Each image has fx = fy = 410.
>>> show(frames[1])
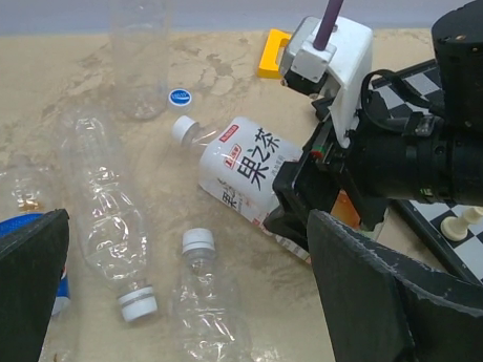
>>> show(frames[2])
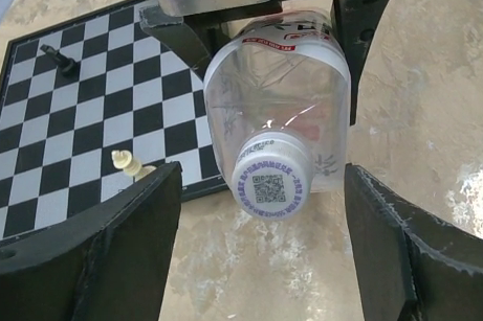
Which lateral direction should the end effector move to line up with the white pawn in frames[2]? left
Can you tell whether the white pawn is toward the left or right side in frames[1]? right
